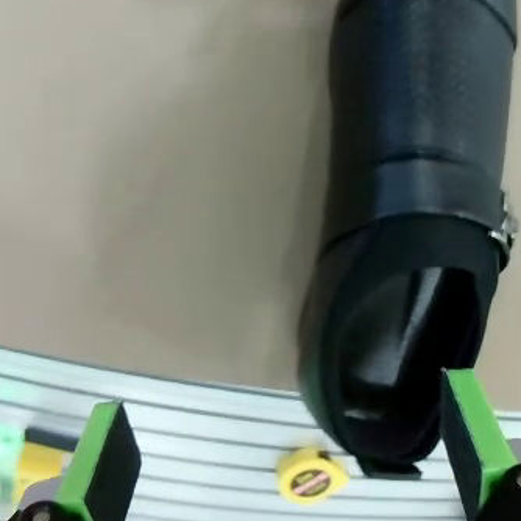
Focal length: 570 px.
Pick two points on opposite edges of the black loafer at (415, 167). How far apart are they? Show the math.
Actual size ≈ 7.0 cm
Edges: (331, 159), (501, 177)
Size in the image = sqrt((501 - 331)^2 + (177 - 159)^2) = 171 px
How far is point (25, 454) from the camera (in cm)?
44.0
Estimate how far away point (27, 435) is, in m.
0.475
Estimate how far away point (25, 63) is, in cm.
23.6
